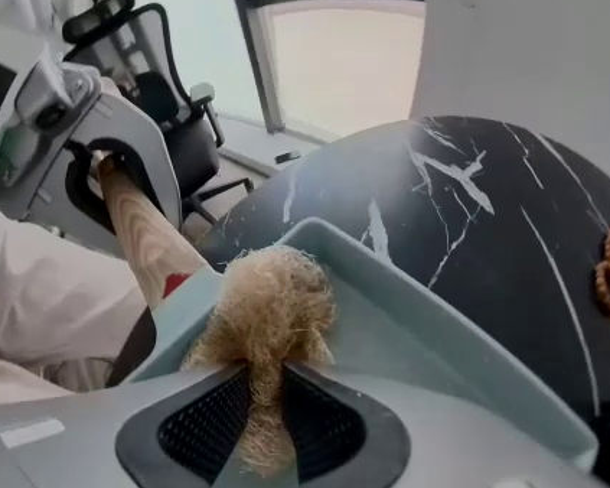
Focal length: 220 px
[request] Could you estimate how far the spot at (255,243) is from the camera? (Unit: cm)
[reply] Close to 15.9 centimeters.
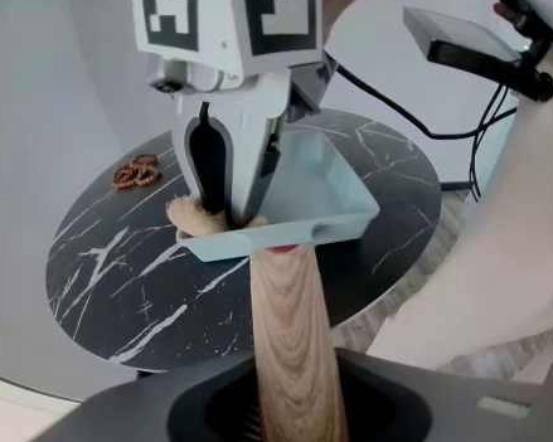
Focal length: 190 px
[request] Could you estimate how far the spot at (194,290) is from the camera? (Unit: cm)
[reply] Close to 14.8 centimeters.
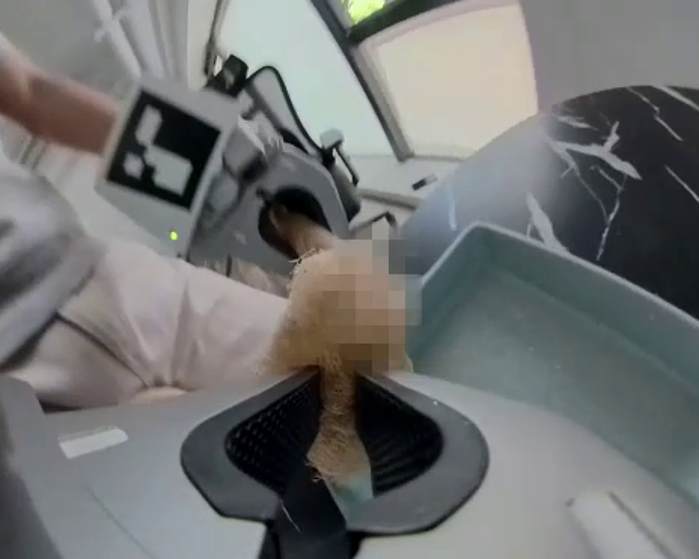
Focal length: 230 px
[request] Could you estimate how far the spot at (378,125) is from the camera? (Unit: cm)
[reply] Close to 123.1 centimeters.
